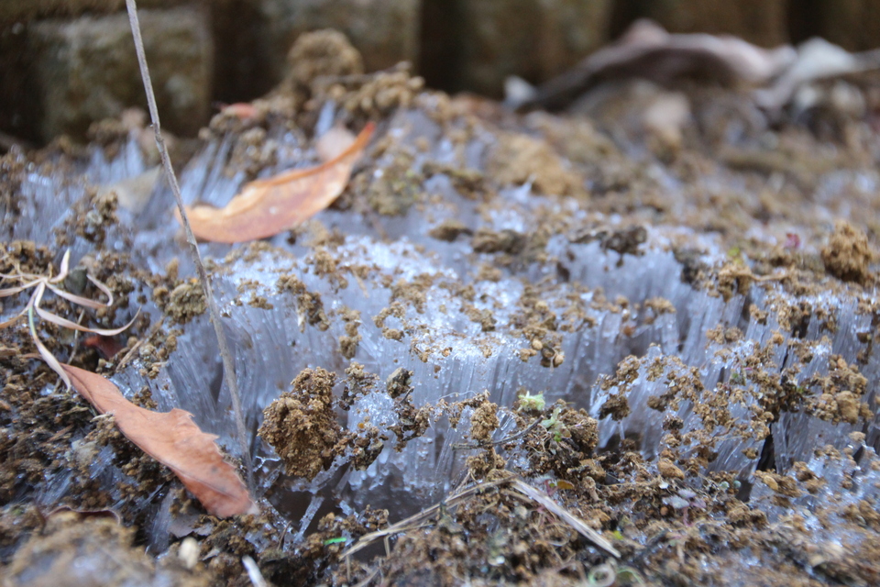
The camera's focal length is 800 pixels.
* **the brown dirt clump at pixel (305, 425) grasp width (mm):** 15
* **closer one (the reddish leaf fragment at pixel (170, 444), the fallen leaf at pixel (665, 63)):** reddish leaf fragment
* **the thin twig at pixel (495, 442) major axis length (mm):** 18
